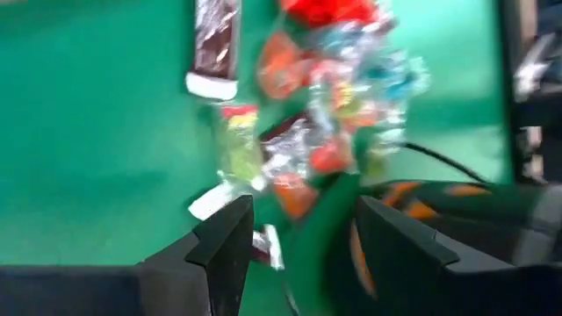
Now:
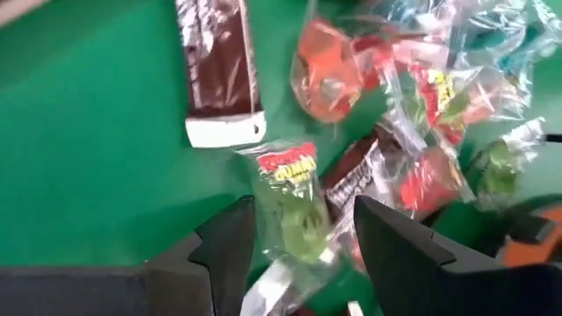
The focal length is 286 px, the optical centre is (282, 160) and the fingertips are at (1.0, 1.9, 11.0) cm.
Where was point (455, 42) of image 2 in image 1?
[361, 69]
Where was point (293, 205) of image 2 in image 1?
[239, 143]
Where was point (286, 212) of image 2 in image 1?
[234, 147]
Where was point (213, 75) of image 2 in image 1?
[211, 50]
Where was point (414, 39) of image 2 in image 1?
[336, 60]
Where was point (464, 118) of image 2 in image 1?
[358, 118]
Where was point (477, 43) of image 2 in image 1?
[373, 74]
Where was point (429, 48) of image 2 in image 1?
[344, 68]
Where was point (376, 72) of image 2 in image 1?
[310, 74]
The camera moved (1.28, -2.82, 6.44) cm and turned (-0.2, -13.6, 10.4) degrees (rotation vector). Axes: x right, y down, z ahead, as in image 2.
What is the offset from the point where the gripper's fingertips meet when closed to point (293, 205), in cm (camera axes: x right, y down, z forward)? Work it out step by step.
Match in image 1: (239, 143)
Lens distortion: small
With the camera's turn undone = (239, 143) rotated by (0.2, 13.6, -10.4) degrees = (304, 144)
Disparity in y = 144 - 205 = -61 px
Pixels from centre = 144 - 160 = -16 px
Depth = (focal length · move down - pixels from centre · move ahead) / disparity = (286 · (-2.82) - (-16) · 6.44) / (-61) = (-806.52 - (-103.04)) / (-61) = -703.48 / (-61) = 11.5 cm
Right of the camera = (x - centre x) · depth / focal length = (293 - 282) · 11.5 / 286 = 0.4 cm
Down from the camera = (y - centre y) · depth / focal length = (205 - 160) · 11.5 / 286 = 1.8 cm
From the fingertips = (right, down, depth) - fingertips = (0.4, 1.8, 11.5) - (1.0, 1.9, 11.0) = (-0.6, -0.1, 0.5) cm
Is that point where the fingertips would close? maybe
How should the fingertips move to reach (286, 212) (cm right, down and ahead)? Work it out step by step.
Match in image 1: (234, 147)
Lens distortion: small
With the camera's turn undone = (234, 147) rotated by (0.2, 13.6, -10.4) degrees = (300, 149)
Disparity in y = 149 - 212 = -63 px
Pixels from centre = 149 - 160 = -11 px
Depth = (focal length · move down - pixels from centre · move ahead) / disparity = (286 · (-2.82) - (-11) · 6.44) / (-63) = (-806.52 - (-70.84)) / (-63) = -735.68 / (-63) = 11.7 cm
Right of the camera = (x - centre x) · depth / focal length = (286 - 282) · 11.7 / 286 = 0.2 cm
Down from the camera = (y - centre y) · depth / focal length = (212 - 160) · 11.7 / 286 = 2.1 cm
From the fingertips = (right, down, depth) - fingertips = (0.2, 2.1, 11.7) - (1.0, 1.9, 11.0) = (-0.8, 0.2, 0.7) cm
Is that point where the fingertips would close? maybe
